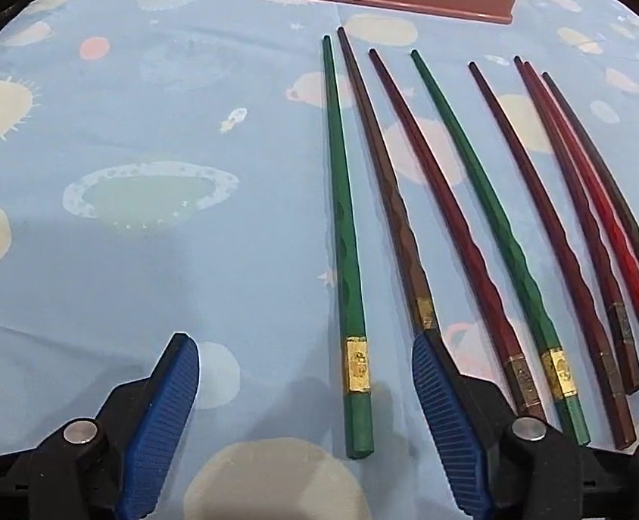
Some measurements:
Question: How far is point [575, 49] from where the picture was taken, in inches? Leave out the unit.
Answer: 12.8

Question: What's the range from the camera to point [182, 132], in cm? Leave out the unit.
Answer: 20.6

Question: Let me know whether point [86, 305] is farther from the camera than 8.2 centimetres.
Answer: yes

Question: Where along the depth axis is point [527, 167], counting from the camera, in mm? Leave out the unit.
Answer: 218

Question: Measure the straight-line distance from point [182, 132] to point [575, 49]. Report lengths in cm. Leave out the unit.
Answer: 33.0

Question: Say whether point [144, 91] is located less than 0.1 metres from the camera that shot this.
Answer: no

